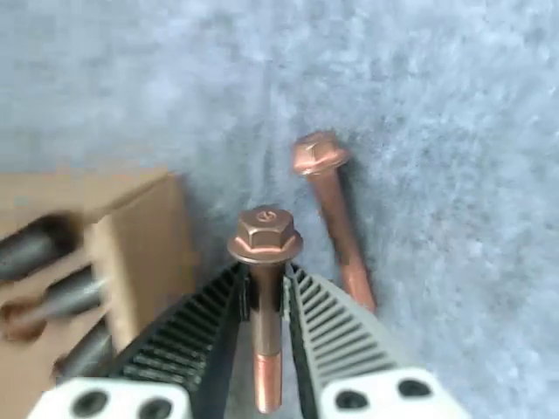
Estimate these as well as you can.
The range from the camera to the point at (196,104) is one hundred thirty-five millimetres.
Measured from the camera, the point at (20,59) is one hundred thirty-seven millimetres away.
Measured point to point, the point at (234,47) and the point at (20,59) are seventy-seven millimetres apart.
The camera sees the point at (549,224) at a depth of one hundred thirty-two millimetres.
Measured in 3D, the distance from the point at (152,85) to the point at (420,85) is eighty-eight millimetres.
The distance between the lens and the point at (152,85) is one hundred thirty-four millimetres.
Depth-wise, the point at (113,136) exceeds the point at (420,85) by twenty millimetres.
